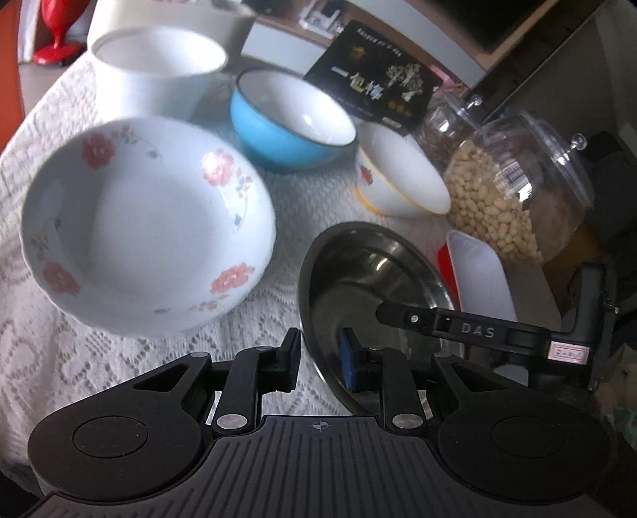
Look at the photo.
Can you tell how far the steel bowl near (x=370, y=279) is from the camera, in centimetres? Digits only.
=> 28.6
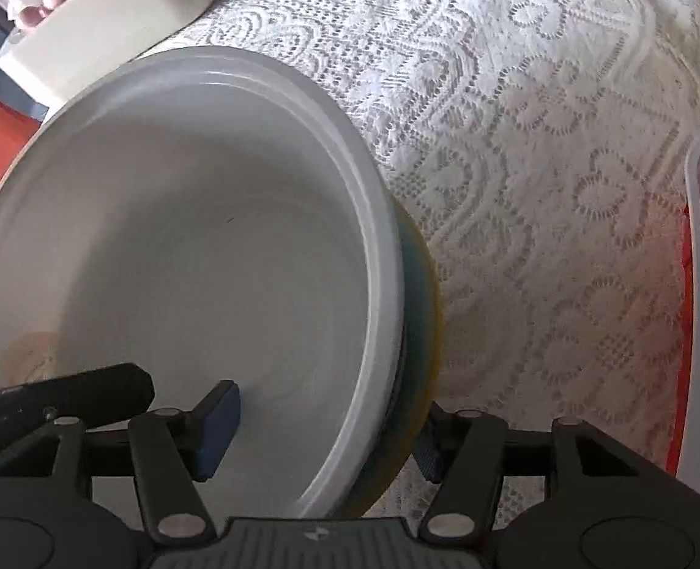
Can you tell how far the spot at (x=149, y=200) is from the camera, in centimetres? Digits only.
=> 14.0
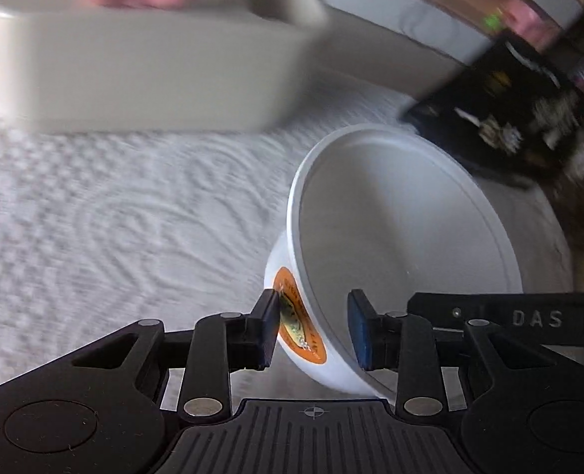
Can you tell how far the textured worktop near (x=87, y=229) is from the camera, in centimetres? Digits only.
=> 20.3
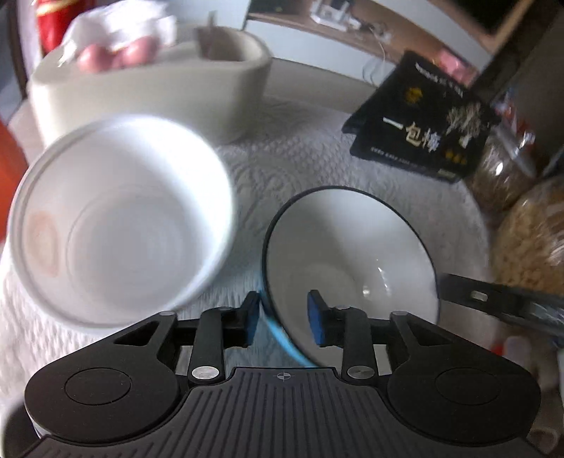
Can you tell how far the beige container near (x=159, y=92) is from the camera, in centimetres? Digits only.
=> 18.2
